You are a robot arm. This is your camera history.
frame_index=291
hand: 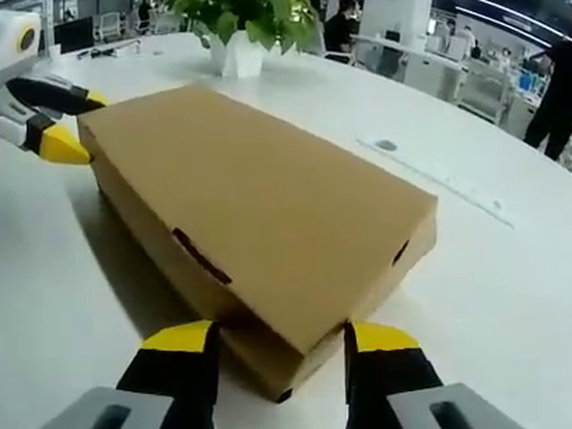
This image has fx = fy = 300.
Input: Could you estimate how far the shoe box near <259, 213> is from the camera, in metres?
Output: 0.144
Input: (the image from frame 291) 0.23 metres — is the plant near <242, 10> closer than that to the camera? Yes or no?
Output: no
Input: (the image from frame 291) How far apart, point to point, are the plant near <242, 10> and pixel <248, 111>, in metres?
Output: 0.481
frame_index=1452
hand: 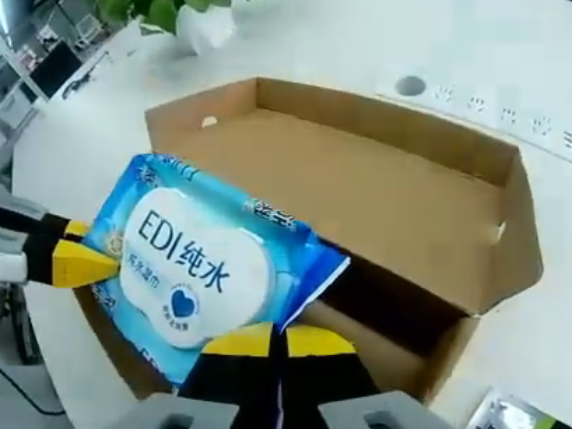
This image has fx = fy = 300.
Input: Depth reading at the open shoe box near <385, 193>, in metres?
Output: 0.203
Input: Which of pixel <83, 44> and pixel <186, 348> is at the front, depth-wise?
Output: pixel <186, 348>
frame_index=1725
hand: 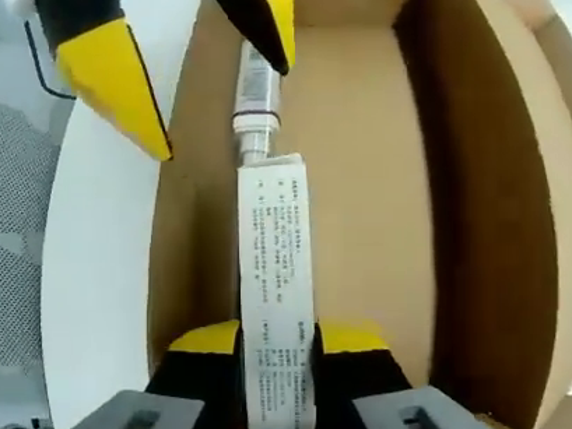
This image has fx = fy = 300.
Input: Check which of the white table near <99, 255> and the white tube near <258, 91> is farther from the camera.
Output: white table
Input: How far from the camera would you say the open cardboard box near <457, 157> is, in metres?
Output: 0.160
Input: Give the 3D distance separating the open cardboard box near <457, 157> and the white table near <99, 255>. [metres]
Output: 0.267
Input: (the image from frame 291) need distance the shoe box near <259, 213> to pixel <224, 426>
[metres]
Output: 0.132
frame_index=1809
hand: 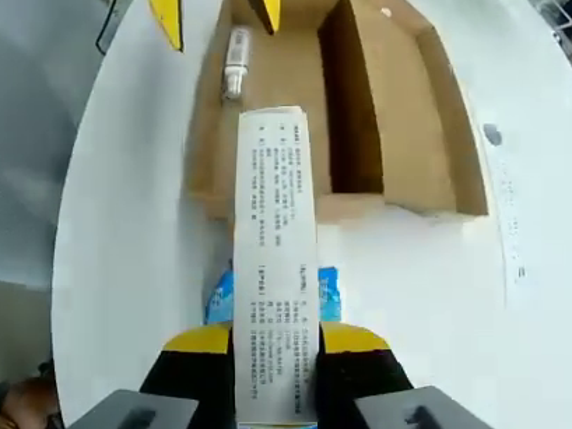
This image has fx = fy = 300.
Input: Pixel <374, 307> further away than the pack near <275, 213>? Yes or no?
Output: yes
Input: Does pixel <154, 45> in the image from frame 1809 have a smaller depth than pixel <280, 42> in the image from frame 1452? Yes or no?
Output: yes
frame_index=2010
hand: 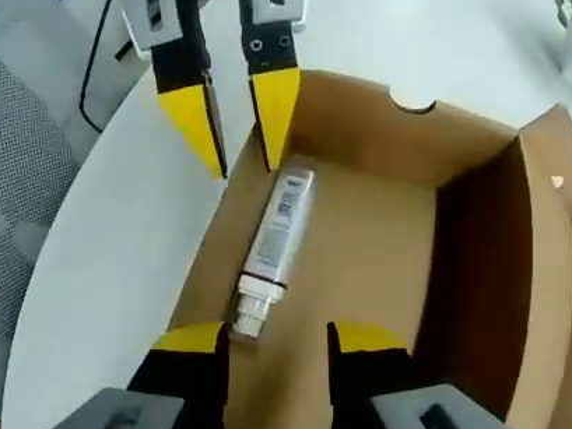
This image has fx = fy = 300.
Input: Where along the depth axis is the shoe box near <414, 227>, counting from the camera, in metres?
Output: 0.206
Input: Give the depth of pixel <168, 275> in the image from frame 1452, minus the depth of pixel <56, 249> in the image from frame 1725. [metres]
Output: -0.059
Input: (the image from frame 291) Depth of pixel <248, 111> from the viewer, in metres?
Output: 0.241
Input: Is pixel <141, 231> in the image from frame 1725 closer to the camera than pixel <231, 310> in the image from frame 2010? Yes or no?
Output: no
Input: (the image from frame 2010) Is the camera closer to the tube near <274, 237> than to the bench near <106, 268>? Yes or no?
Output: yes
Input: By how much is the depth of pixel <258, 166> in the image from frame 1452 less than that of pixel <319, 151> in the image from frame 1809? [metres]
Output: 0.093
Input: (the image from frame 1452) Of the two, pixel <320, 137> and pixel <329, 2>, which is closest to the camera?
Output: pixel <320, 137>
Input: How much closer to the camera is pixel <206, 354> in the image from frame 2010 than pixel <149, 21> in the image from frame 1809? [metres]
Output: 0.284
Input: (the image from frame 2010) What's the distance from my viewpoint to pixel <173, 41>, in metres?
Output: 0.105
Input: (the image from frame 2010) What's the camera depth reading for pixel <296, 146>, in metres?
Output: 0.211
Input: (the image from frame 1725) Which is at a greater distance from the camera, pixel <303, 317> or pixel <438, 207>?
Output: pixel <438, 207>
